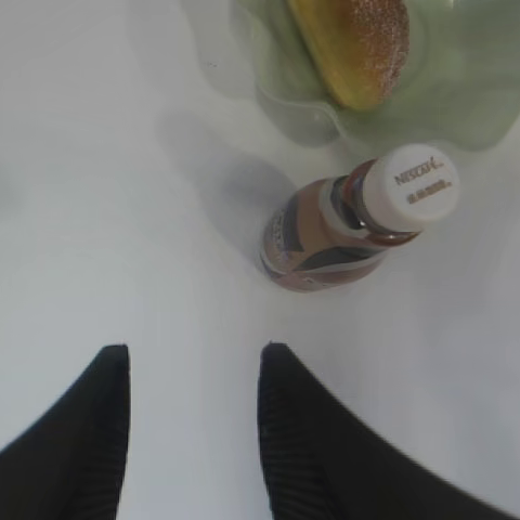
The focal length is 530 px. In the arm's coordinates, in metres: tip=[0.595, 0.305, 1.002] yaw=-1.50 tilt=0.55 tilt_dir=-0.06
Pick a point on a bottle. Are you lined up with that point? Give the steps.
Bottle: at (337, 228)
Where the gripper would land: (159, 353)
Offset right in the image ≈ 0.075 m
Offset up in the image ≈ 0.061 m
Image right, in the arm's axes = (cos(yaw), sin(yaw)) = (cos(-1.50), sin(-1.50)) = (0.071, -0.997)
Image up, in the arm's axes = (-sin(yaw), cos(yaw)) = (0.997, 0.071)
Move = offset right · image right + offset up · image up = 0.075 · (0.071, -0.997) + 0.061 · (0.997, 0.071) = (0.066, -0.070) m
Goal = tip + move = (0.595, 0.305) + (0.066, -0.070) = (0.661, 0.235) m
Length of the move = √(0.066² + (-0.070)²) = 0.096 m
Lined up (within 0.02 m)? 0.096 ≥ 0.02, so no
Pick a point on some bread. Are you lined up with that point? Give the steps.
Bread: at (355, 38)
Where the gripper would land: (159, 353)
Offset right in the image ≈ 0.113 m
Offset up in the image ≈ 0.191 m
Image right, in the arm's axes = (cos(yaw), sin(yaw)) = (cos(-1.50), sin(-1.50)) = (0.071, -0.997)
Image up, in the arm's axes = (-sin(yaw), cos(yaw)) = (0.997, 0.071)
Move = offset right · image right + offset up · image up = 0.113 · (0.071, -0.997) + 0.191 · (0.997, 0.071) = (0.198, -0.099) m
Goal = tip + move = (0.595, 0.305) + (0.198, -0.099) = (0.793, 0.206) m
Length of the move = √(0.198² + (-0.099)²) = 0.221 m
Lined up (within 0.02 m)? 0.221 ≥ 0.02, so no
